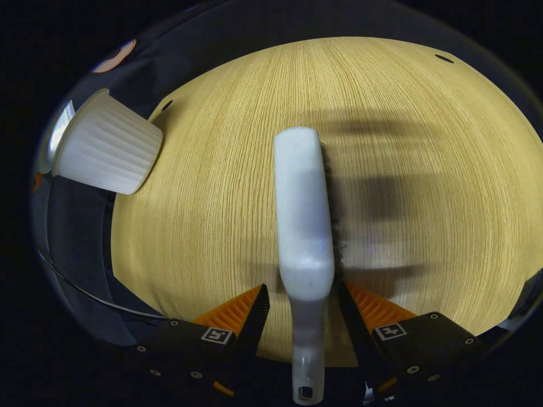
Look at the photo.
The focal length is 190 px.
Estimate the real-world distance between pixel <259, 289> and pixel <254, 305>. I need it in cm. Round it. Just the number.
2

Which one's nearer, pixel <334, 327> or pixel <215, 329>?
pixel <215, 329>

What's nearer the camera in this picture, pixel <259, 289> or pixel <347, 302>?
pixel <347, 302>

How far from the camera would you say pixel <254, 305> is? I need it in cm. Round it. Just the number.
10

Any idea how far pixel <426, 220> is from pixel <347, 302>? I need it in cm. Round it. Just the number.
9

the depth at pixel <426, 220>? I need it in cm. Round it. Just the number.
10

